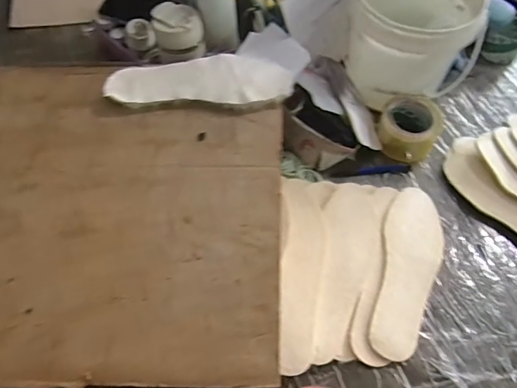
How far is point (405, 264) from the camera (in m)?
0.604
